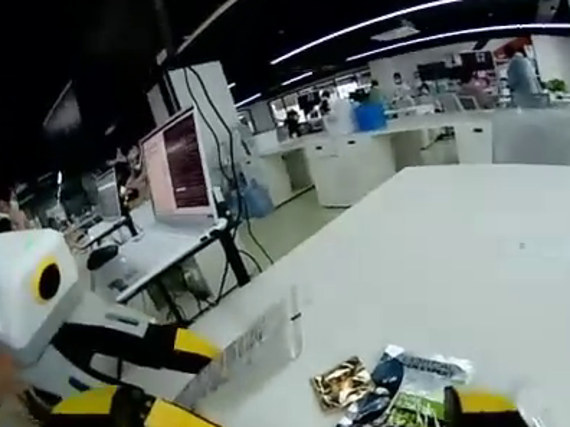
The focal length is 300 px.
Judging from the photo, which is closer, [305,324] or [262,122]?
[305,324]

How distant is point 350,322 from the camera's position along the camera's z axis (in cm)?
39.4

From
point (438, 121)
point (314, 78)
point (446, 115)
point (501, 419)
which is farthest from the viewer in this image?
point (314, 78)

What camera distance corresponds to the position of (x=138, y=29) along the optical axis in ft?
1.258

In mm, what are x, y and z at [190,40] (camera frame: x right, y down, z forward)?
(-1259, -2410, 3532)

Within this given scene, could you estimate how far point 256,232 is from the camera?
332.1cm

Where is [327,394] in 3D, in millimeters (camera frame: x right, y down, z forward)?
(47, 196, 286)

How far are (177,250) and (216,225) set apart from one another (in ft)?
0.299

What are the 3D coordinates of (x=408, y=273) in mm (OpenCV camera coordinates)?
(201, 94, 458)

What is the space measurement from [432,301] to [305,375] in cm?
20.3

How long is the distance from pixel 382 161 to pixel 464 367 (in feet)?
8.567

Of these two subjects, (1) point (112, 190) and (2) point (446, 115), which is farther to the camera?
(2) point (446, 115)

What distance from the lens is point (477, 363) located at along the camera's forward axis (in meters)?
0.249

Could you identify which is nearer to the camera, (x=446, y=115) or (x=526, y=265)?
(x=526, y=265)

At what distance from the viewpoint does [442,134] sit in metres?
4.745

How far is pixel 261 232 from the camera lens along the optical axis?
328.0cm

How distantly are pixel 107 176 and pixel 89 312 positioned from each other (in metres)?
1.389

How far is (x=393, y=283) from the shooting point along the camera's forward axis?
1.463ft

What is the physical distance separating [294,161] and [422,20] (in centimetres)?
385.5

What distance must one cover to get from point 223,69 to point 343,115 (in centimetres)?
310.1

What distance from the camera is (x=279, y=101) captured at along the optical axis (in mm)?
5287

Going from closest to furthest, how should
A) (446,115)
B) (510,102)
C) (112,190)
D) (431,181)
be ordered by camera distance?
(431,181), (112,190), (446,115), (510,102)

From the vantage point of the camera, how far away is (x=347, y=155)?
2.811 m
